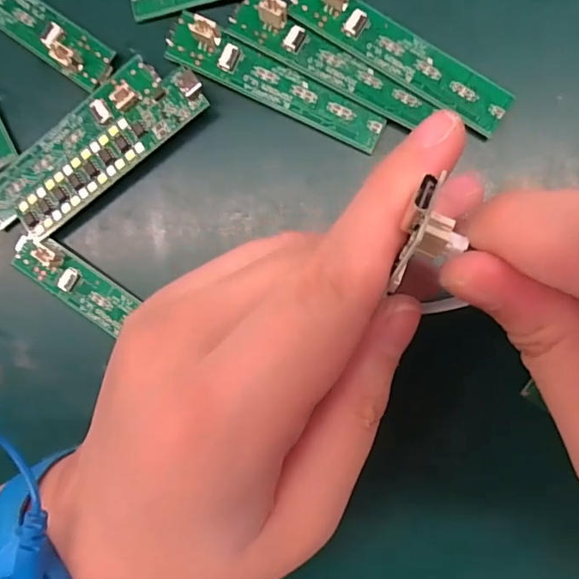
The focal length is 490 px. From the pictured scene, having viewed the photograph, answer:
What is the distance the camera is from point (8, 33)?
198mm

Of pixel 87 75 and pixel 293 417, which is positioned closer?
pixel 293 417

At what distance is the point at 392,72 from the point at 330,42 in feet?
0.079

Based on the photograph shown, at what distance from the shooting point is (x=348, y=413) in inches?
4.12

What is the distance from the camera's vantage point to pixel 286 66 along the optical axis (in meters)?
0.182

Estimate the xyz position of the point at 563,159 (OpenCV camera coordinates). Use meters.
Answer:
(0.095, -0.044, 0.171)

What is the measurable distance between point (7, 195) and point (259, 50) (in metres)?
0.110

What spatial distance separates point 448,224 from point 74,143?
0.152m

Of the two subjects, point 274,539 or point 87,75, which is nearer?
point 274,539

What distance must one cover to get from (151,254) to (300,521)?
12.1 centimetres

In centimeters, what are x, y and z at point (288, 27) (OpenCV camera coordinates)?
(0.0, -9.2, 18.1)

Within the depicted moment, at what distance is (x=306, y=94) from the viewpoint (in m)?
0.182

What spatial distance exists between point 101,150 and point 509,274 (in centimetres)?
15.4

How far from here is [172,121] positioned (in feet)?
0.605

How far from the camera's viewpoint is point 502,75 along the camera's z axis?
177mm

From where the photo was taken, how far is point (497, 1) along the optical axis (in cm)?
17.8

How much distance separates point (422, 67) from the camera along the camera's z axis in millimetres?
176

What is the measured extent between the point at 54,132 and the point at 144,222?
0.047 metres

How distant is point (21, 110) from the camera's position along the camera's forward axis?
0.657ft

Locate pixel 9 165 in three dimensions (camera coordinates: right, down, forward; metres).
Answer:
(-0.107, -0.047, 0.197)
